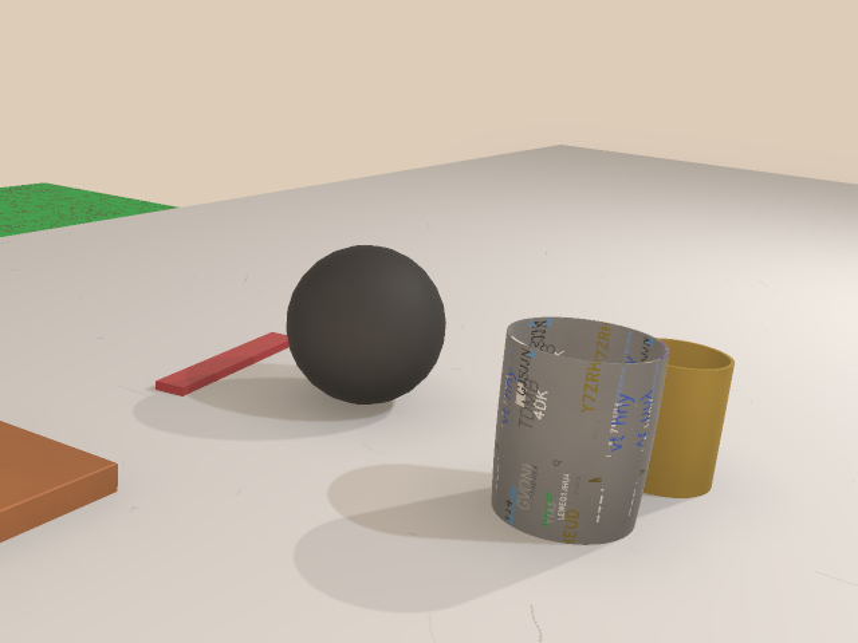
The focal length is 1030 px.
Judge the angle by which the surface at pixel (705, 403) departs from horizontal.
Approximately 90 deg

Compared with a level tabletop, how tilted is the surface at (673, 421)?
Approximately 90 deg

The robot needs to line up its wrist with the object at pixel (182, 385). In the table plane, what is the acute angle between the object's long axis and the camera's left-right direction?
Approximately 68 deg

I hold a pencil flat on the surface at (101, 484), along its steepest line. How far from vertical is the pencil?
Approximately 0 deg

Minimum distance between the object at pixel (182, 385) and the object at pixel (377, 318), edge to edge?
Approximately 1.4 inches

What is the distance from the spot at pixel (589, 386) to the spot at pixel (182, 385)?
Approximately 7.4 inches

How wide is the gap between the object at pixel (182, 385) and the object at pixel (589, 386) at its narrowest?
Approximately 5.6 inches

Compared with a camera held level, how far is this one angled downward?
Approximately 15 deg

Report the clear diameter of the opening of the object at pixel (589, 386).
Approximately 2.0 inches

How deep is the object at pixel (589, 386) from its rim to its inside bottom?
Approximately 2.3 inches

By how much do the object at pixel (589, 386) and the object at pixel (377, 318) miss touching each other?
Approximately 2.4 inches

